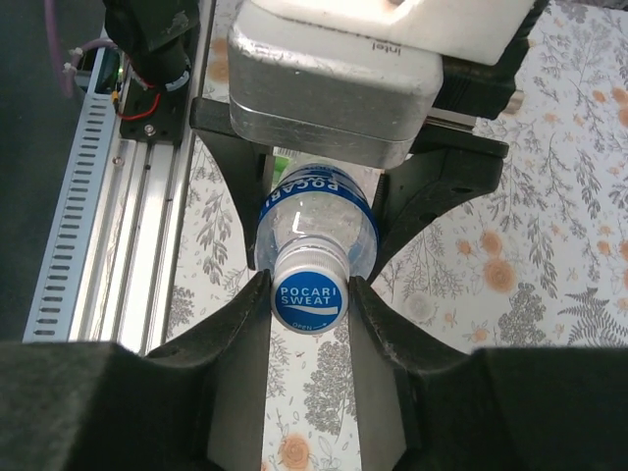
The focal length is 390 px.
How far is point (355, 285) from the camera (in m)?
0.131
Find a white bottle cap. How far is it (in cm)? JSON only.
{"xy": [310, 284], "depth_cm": 13.7}
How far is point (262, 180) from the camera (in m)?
0.175
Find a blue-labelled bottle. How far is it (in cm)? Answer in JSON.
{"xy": [317, 231], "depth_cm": 16.7}
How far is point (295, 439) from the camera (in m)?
0.380
